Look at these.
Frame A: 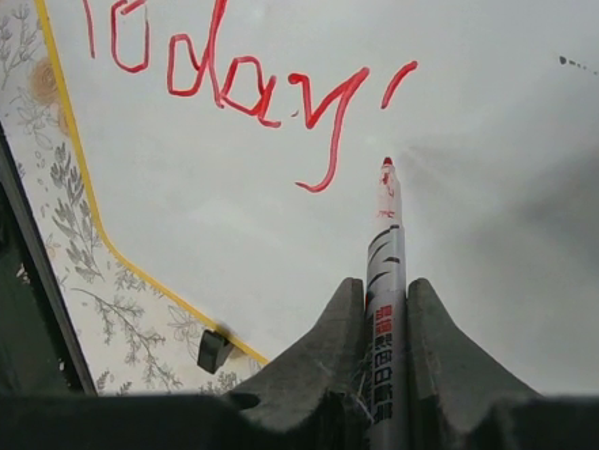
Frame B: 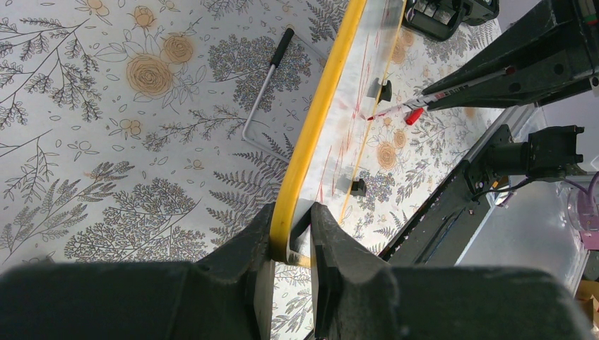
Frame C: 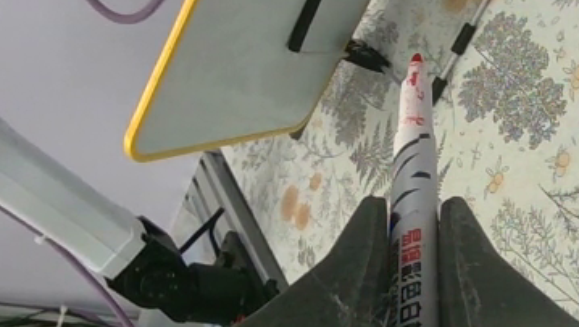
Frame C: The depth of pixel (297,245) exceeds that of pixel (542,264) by three hundred two millimetres.
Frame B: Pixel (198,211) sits three hundred three millimetres from the camera.
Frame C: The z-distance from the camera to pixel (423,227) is one hundred eighteen millimetres.
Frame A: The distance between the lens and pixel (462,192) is one hundred ninety-two millimetres.
